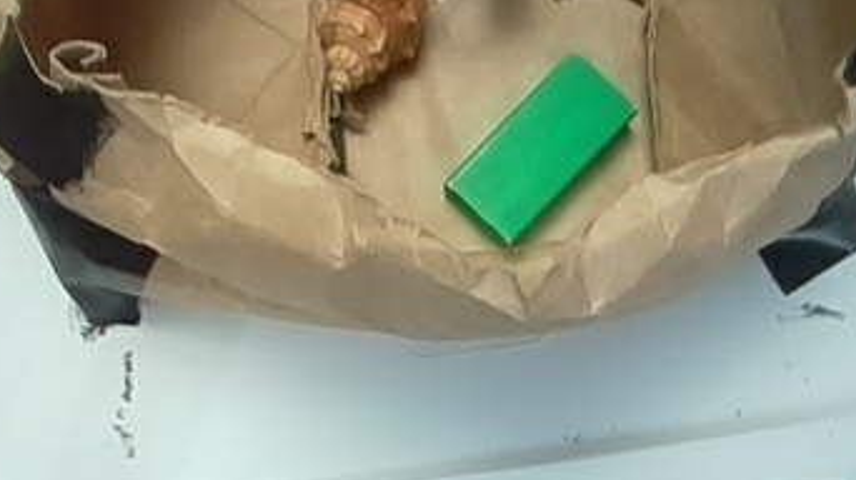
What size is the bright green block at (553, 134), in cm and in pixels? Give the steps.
Actual span ~ 6.3 cm
Opposite edges: (476, 218), (607, 77)
Span in pixels = sqrt((607 - 476)**2 + (218 - 77)**2) = 192 px
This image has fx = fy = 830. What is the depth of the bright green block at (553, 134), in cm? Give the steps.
Depth = focal length * actual span / span in pixels = 830 * 6.3 / 192 = 27.2 cm
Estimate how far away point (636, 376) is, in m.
0.277
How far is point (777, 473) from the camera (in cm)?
27.3
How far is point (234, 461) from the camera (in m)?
0.281
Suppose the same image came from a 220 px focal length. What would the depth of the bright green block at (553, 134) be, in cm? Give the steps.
Depth = focal length * actual span / span in pixels = 220 * 6.3 / 192 = 7.2 cm
